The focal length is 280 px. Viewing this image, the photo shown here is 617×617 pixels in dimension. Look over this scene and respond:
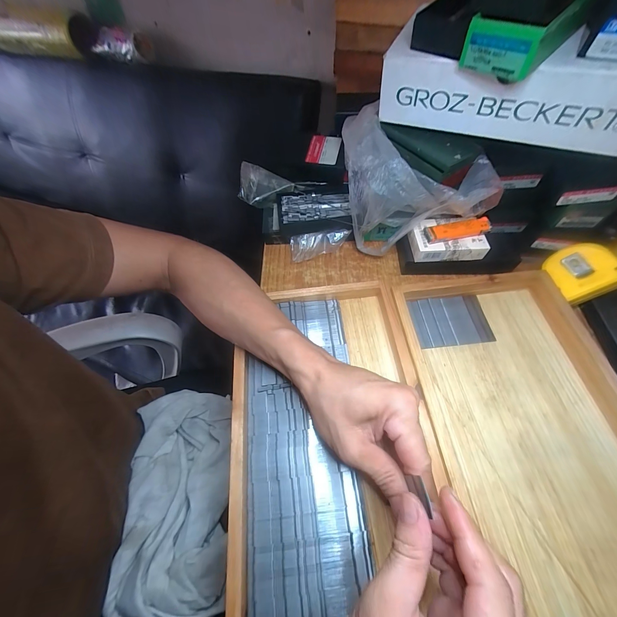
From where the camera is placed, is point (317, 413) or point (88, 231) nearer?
point (317, 413)

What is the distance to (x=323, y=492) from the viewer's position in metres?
0.26

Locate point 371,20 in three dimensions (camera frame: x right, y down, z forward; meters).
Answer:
(0.089, -0.407, 0.389)

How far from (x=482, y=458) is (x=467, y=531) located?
0.15 meters

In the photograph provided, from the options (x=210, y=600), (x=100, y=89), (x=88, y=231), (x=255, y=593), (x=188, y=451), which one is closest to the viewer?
(x=255, y=593)

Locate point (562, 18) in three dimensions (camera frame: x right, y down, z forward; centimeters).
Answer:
(20.2, -23.1, 21.9)

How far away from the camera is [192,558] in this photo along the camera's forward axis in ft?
1.02

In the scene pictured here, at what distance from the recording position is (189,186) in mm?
862

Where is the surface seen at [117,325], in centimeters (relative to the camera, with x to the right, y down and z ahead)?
(-34.2, 3.1, 49.4)

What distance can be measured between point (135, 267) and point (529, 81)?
0.42 meters

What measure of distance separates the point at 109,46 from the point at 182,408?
100.9 centimetres

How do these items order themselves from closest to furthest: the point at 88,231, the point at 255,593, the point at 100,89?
the point at 255,593, the point at 88,231, the point at 100,89

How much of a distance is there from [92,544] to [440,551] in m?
0.30

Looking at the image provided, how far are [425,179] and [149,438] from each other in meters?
0.49

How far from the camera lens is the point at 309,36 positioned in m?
0.62

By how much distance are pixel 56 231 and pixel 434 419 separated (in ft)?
1.27

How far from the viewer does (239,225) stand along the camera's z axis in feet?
3.19

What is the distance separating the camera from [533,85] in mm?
254

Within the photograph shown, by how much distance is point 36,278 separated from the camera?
0.743 ft

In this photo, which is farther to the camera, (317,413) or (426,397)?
(426,397)

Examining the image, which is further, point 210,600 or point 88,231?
point 210,600

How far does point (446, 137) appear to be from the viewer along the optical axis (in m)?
0.33

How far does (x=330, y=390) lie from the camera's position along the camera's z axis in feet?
0.74
